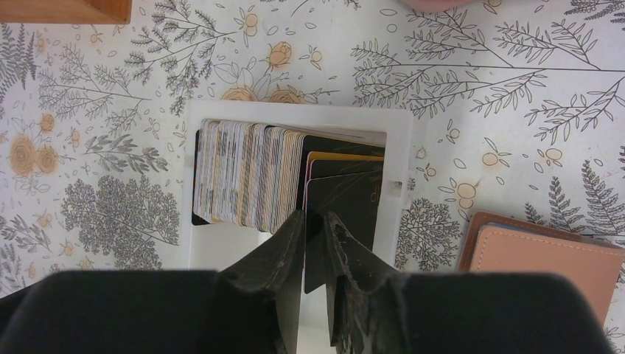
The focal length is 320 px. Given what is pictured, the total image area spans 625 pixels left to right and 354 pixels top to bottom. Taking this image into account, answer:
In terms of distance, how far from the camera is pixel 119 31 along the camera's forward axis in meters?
0.294

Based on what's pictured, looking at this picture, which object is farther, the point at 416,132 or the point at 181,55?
the point at 181,55

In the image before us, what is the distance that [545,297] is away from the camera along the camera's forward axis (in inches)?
1.26

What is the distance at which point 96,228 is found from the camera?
1.034ft

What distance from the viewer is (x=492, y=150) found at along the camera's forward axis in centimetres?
19.7

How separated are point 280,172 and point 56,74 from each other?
0.319 m

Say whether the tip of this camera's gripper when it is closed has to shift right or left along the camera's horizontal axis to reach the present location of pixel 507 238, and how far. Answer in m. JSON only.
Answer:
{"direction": "right", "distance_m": 0.101}

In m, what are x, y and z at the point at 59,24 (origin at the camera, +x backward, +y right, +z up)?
(-0.320, -0.260, 0.158)

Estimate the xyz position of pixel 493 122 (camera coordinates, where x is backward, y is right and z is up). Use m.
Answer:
(-0.196, 0.110, 0.036)

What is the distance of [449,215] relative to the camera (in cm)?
20.7

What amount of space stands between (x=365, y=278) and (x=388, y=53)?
182mm

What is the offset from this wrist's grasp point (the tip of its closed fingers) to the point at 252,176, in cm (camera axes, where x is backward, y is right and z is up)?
(-1.3, -3.1, 2.0)

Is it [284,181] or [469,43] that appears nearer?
[284,181]

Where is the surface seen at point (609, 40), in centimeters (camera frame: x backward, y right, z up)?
(-17.6, 16.3, 7.8)

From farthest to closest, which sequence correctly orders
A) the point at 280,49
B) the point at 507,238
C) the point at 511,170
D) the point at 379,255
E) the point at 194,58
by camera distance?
the point at 194,58
the point at 280,49
the point at 511,170
the point at 507,238
the point at 379,255

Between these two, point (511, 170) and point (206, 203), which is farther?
point (511, 170)

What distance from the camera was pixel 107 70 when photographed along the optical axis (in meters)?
0.301

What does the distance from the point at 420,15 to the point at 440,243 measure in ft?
0.494

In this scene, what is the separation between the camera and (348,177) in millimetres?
161

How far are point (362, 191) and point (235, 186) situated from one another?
2.62 inches

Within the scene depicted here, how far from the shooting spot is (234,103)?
0.547 ft

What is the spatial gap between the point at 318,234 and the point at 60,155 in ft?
1.074

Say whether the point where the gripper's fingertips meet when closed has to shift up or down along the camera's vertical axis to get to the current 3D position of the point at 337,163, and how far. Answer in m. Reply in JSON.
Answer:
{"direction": "up", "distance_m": 0.027}

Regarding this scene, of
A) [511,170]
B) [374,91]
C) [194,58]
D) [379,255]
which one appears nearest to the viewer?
[379,255]

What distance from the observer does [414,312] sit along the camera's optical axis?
31mm

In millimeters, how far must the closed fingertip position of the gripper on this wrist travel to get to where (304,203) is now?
10

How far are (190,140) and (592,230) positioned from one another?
9.25 inches
